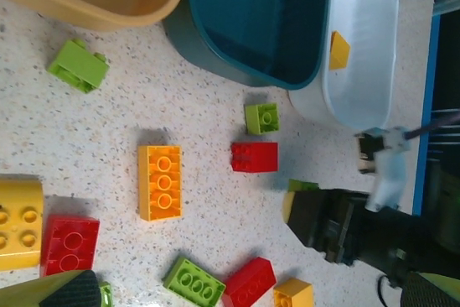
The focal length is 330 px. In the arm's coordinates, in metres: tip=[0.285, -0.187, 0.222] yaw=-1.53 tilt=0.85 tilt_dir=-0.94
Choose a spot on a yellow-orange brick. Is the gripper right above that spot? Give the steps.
Yellow-orange brick: at (159, 182)
Going straight down, the gripper lands at: (61, 205)
Offset right in the image ≈ 0.073 m
Offset up in the image ≈ 0.015 m
Image right, in the arm's axes = (cos(yaw), sin(yaw)) = (cos(-1.53), sin(-1.53)) = (0.041, -0.999)
Image up, in the arm's axes = (-sin(yaw), cos(yaw)) = (0.999, 0.041)
Move = offset right × image right + offset up × image up = 0.073 × (0.041, -0.999) + 0.015 × (0.999, 0.041) = (0.018, -0.072) m
Goal = tip + move = (0.285, -0.187) + (0.018, -0.072) = (0.303, -0.259) m
Distance to move = √(0.018² + (-0.072)²) = 0.074 m
Lined up (within 0.02 m)? 0.074 ≥ 0.02, so no
